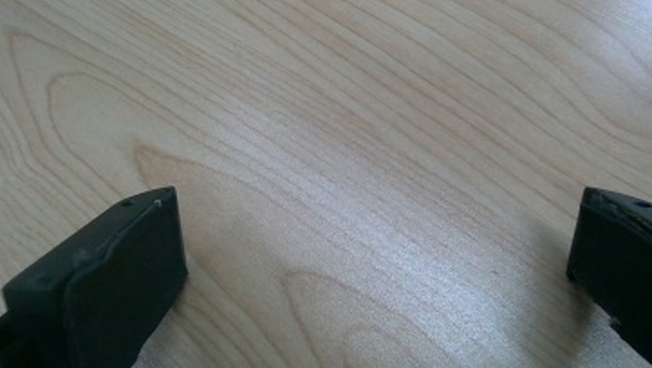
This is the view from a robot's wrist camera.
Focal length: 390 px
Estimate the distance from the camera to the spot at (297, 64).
12.5 cm.

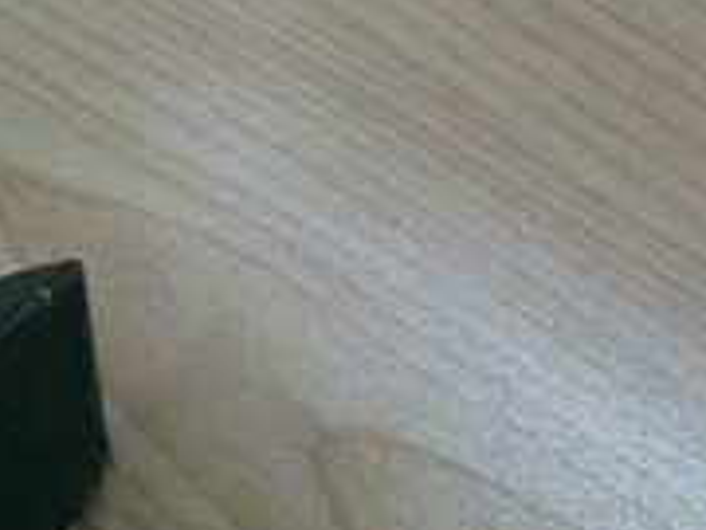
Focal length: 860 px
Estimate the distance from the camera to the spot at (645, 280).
10.2 cm.

